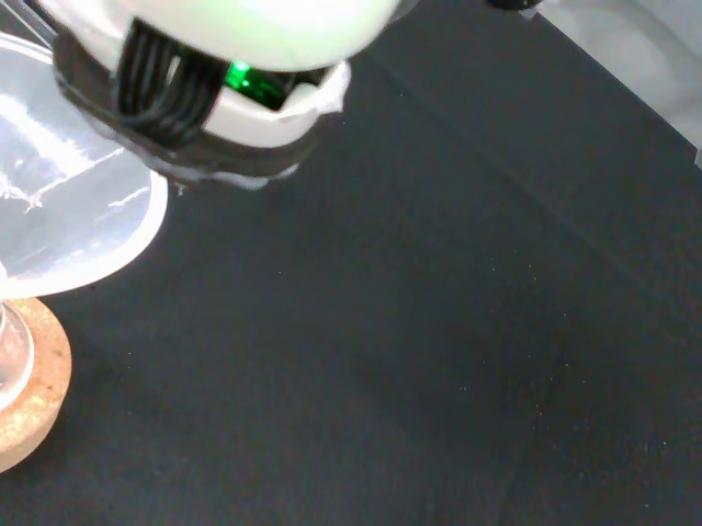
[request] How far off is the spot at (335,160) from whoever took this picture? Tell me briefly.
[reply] About 46.6 centimeters from the camera.
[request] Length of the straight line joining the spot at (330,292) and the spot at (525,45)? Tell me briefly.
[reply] I'd say 43.9 centimeters.
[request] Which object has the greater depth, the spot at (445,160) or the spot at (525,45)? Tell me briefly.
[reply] My answer is the spot at (525,45).
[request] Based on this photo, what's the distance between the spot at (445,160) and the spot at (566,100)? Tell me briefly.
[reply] That's roughly 22.5 centimeters.
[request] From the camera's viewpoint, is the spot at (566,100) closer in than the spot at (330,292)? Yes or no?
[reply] No
